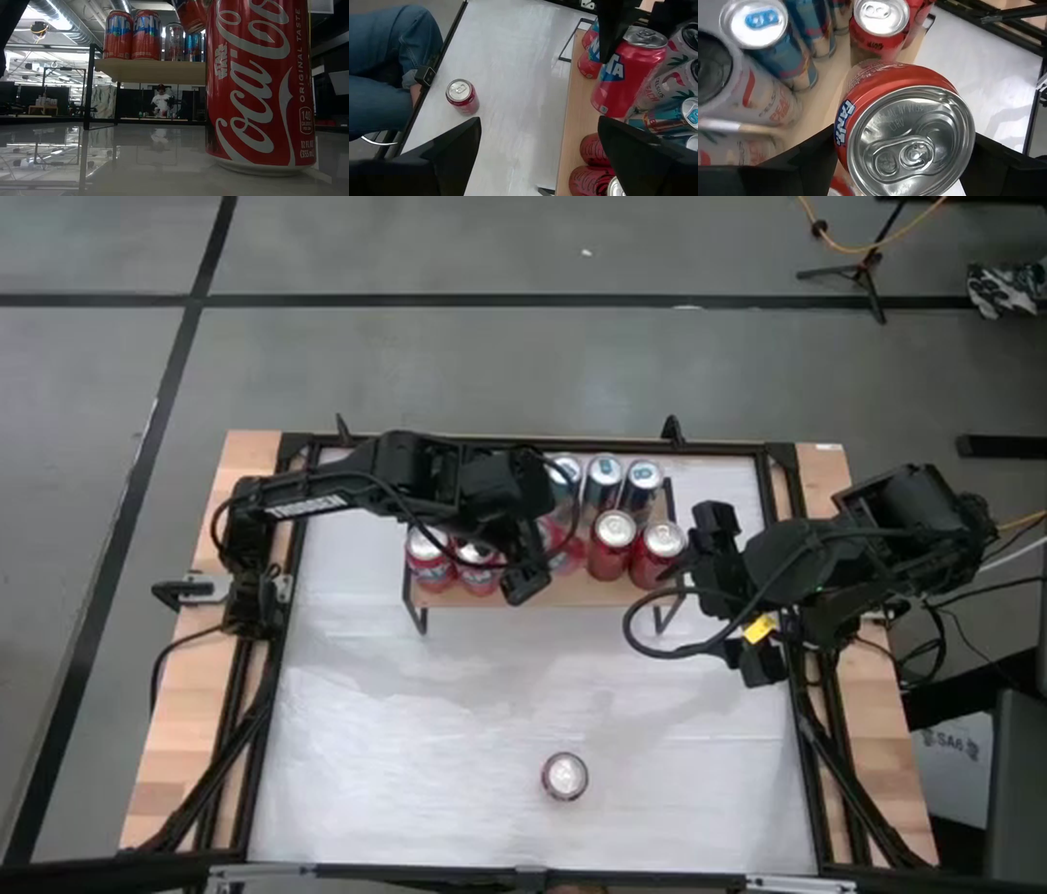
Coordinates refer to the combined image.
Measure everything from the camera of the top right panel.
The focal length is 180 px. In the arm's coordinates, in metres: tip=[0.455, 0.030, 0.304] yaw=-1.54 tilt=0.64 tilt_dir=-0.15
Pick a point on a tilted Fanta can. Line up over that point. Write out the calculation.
Tilted Fanta can: at (905, 130)
Spot straight below the gripper: (890, 130)
Gap right in the picture ≈ -0.003 m
Gap up in the picture ≈ -0.005 m
Picture right, in the arm's axes = (cos(yaw), sin(yaw)) = (cos(-1.54), sin(-1.54)) = (0.031, -1.000)
Picture up, in the arm's axes = (-sin(yaw), cos(yaw)) = (1.000, 0.031)
Move = gap right × picture right + gap up × picture up = -0.003 × (0.031, -1.000) + (-0.005) × (1.000, 0.031) = (-0.005, 0.003) m
New position = tip + move = (0.455, 0.030) + (-0.005, 0.003) = (0.450, 0.033) m
Distance to move = √((-0.005)² + 0.003²) = 0.006 m
Lined up already (within 0.02 m)? 0.006 < 0.02, so yes
